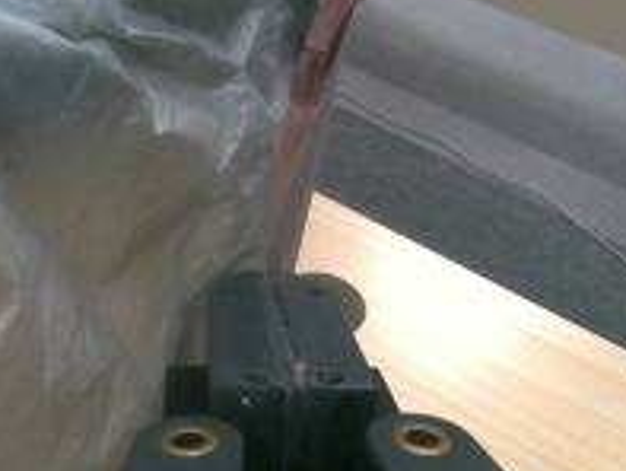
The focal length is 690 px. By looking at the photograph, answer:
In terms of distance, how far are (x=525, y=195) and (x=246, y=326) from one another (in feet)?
5.172

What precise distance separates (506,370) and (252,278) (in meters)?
0.289

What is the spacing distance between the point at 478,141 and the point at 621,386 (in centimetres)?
138.0

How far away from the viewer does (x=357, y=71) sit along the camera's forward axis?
186.9 centimetres

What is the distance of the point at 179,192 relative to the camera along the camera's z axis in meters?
0.137

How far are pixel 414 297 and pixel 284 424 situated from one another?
343mm

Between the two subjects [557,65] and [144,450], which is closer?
[144,450]

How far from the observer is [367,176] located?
154.3cm

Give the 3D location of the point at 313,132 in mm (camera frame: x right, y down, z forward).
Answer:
(-1, -24, 166)

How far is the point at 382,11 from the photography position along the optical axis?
7.058 ft

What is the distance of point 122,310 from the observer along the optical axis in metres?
0.132

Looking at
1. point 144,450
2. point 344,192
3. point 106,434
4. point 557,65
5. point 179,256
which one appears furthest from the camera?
point 557,65

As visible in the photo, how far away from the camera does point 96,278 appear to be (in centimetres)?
13.3

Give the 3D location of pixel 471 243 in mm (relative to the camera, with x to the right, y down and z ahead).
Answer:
(309, 19, 1451)

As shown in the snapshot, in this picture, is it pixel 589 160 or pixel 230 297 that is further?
pixel 589 160

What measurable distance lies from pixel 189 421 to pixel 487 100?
1.896 meters

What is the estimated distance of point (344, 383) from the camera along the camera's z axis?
8.1 centimetres

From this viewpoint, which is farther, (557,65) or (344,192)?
(557,65)

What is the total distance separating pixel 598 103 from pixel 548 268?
2.397ft

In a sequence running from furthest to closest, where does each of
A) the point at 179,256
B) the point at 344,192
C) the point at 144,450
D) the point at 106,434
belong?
the point at 344,192
the point at 179,256
the point at 106,434
the point at 144,450

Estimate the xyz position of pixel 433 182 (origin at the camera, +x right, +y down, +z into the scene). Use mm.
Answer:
(254, -111, 1576)

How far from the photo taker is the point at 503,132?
5.846 ft

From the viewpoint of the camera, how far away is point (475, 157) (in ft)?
5.494
